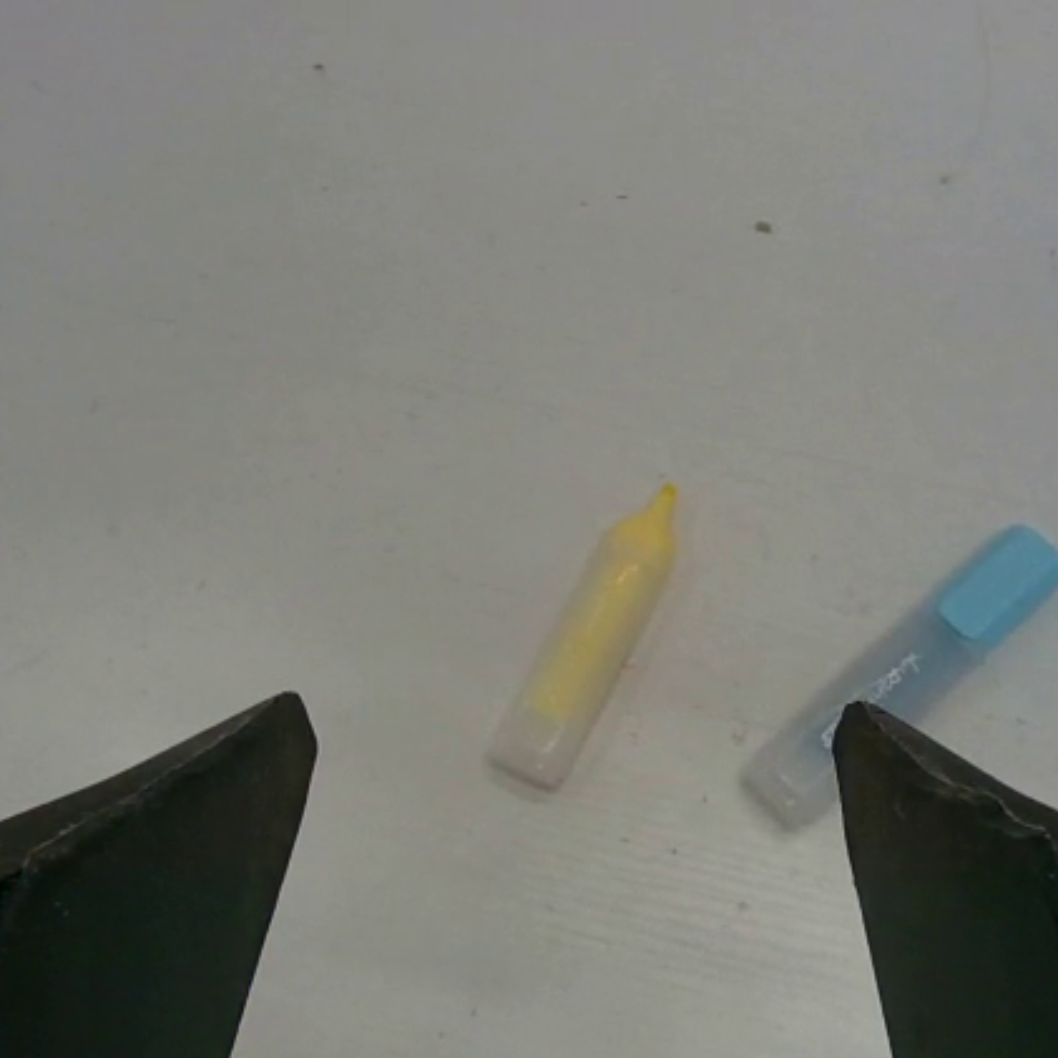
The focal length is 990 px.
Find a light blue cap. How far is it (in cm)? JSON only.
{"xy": [1021, 566], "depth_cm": 29.2}
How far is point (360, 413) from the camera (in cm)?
34.5
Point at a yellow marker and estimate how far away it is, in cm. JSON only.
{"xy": [556, 704], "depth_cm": 28.7}
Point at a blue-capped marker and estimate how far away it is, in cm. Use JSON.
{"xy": [908, 667], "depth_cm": 28.7}
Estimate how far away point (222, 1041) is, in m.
0.118
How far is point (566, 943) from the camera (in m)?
0.271
